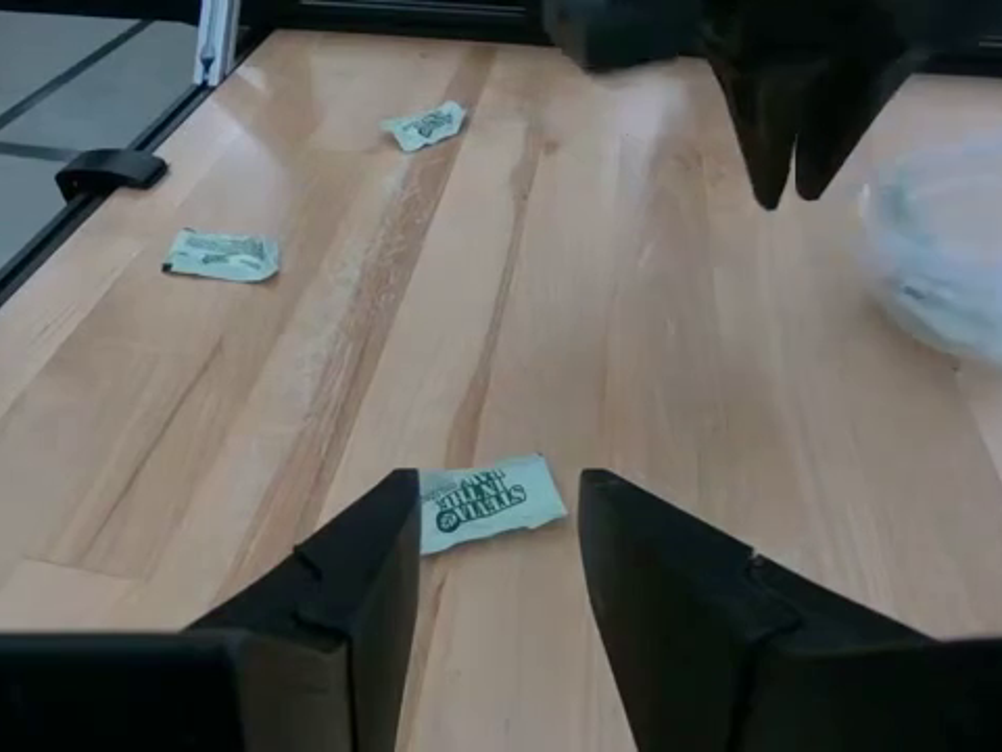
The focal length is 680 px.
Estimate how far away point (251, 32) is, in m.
0.53
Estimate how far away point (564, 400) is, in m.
0.27
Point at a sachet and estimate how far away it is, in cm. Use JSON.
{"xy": [489, 502], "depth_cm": 23.3}
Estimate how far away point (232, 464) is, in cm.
24.8
